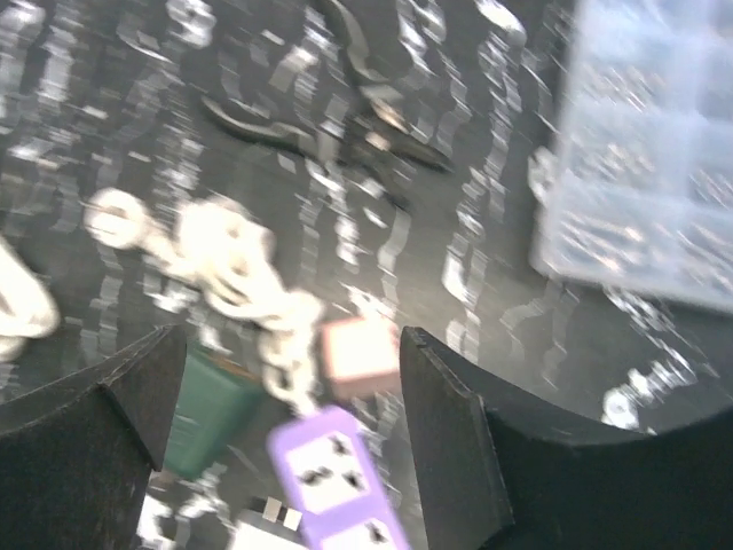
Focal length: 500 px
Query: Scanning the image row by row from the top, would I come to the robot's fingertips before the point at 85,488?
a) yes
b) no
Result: a
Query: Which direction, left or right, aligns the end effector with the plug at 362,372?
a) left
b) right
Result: b
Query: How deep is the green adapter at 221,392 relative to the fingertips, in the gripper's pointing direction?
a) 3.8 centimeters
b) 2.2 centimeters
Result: a
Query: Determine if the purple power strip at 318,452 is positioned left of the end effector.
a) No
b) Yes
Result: a
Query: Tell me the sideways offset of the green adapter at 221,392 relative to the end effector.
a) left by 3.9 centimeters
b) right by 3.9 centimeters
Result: a
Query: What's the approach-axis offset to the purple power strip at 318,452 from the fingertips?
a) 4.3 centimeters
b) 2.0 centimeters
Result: b
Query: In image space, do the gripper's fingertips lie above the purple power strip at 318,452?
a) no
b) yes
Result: b
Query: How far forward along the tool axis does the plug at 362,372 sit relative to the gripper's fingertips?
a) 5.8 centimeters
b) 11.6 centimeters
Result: a
